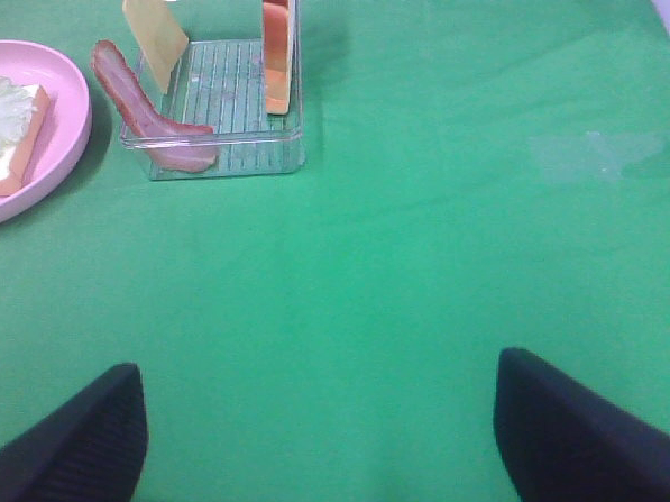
How far is it, along the gripper's heading, from the fingertips to the bacon strip at (112, 72)? I need it in inches. 12.0 inches
How far forward of the tool tip is the yellow cheese slice at (162, 39), along the tool axis? I need it in inches. 16.2 inches
By how much, and which way, is the bacon strip at (112, 72) off to the side of the gripper? I need it in inches. left by 5.1 inches
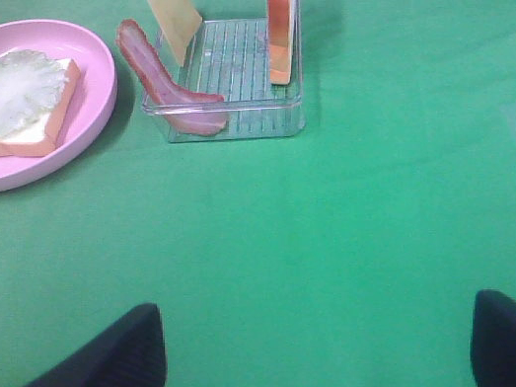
How far is it, along the gripper's heading, from the fingertips to the yellow cheese slice at (179, 19)? I need it in inches. 16.2 inches
How far forward of the tool tip is the bacon strip at (142, 57), along the tool axis? I need it in inches. 12.2 inches
By how much, and which way, is the yellow cheese slice at (179, 19) off to the side of the gripper? I need it in inches. left by 4.6 inches
